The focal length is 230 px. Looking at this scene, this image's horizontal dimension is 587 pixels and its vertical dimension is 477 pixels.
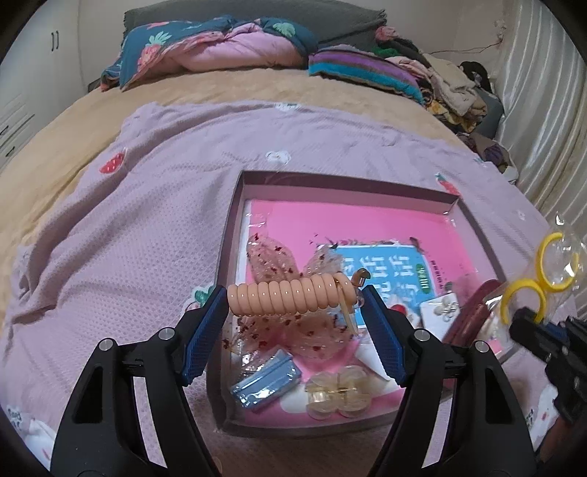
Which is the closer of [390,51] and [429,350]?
[429,350]

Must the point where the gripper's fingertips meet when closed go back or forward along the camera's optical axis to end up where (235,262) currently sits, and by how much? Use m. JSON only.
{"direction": "forward", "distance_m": 0.059}

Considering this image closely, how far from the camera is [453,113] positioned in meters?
1.15

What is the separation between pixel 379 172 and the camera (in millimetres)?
314

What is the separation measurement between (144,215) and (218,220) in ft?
0.26

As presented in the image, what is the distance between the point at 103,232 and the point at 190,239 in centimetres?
10.2

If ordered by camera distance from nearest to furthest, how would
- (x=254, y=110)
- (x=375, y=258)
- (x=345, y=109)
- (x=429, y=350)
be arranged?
(x=429, y=350)
(x=375, y=258)
(x=254, y=110)
(x=345, y=109)

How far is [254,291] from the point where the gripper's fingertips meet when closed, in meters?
0.03

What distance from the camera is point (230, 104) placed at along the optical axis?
1.287ft

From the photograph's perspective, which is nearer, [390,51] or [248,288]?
[248,288]

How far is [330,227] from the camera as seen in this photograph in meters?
0.23

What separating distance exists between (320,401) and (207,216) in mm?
188

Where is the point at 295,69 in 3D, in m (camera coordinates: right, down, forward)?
(0.013, -0.822, 0.911)

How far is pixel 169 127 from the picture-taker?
1.006ft

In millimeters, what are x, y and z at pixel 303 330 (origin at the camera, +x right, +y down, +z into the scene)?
(7, 62, 136)

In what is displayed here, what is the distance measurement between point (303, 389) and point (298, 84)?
2.702 ft

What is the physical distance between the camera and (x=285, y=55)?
0.83 m

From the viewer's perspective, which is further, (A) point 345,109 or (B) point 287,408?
(A) point 345,109

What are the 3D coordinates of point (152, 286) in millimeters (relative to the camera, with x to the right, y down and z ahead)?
(-117, 44, 158)

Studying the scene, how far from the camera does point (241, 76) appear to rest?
707mm

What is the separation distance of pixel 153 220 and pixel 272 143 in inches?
8.09

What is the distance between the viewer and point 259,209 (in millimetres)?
238

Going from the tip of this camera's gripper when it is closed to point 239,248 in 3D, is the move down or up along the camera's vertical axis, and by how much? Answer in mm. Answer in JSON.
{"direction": "up", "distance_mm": 21}

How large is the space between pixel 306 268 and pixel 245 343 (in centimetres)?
7.0

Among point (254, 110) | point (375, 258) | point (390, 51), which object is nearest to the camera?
point (375, 258)

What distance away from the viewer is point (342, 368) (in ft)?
0.40

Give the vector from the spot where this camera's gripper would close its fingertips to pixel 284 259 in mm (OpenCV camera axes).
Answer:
(-6, -15, 40)
